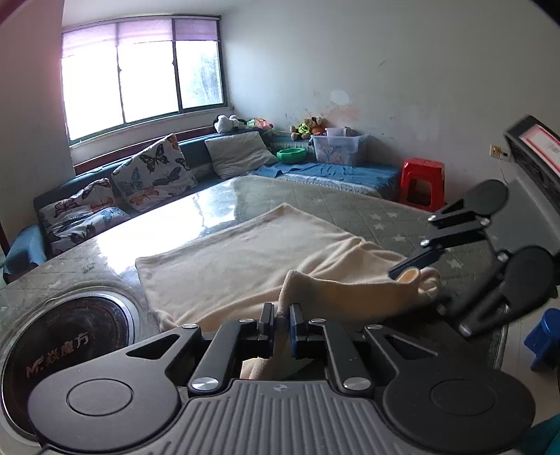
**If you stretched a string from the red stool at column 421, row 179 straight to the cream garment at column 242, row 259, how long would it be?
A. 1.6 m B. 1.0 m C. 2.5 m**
A

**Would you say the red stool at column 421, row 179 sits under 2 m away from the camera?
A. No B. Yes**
B

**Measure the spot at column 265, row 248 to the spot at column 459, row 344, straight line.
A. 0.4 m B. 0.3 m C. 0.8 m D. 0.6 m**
B

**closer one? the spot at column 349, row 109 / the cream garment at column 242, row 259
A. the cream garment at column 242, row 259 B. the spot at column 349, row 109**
A

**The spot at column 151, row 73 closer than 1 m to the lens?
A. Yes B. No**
B

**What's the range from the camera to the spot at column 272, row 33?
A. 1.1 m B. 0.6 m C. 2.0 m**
C

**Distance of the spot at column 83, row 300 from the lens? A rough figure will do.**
0.3 m

